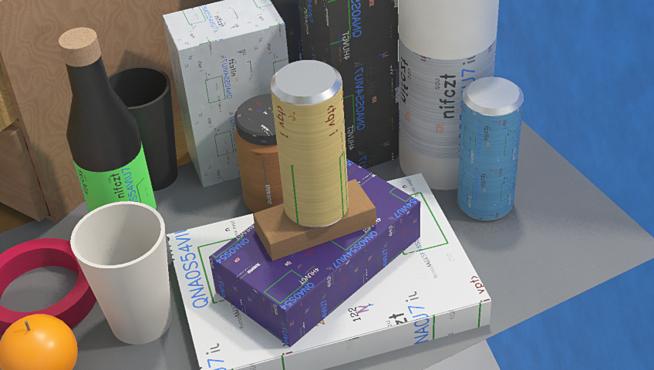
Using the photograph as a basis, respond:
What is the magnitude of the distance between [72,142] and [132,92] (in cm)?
14.9

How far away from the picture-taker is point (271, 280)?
81.3 centimetres

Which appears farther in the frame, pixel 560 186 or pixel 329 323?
pixel 560 186

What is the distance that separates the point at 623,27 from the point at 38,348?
70.6 cm

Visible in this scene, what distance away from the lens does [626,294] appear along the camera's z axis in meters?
1.262

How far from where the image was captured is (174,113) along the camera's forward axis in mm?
1085

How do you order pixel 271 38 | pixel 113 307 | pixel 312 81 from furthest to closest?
pixel 271 38 → pixel 113 307 → pixel 312 81

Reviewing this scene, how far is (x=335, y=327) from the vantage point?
832mm

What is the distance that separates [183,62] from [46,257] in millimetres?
220

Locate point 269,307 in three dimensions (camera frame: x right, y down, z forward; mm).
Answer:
(-45, 97, 805)

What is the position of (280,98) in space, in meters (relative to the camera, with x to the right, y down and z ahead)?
(-0.034, -0.063, 0.740)

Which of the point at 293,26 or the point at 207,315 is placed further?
the point at 293,26

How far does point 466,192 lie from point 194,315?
27.6cm

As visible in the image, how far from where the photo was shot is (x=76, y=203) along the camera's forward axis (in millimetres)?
999

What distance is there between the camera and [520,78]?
1.458m

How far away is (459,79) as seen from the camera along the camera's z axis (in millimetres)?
901

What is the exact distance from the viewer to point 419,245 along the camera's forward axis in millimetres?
895
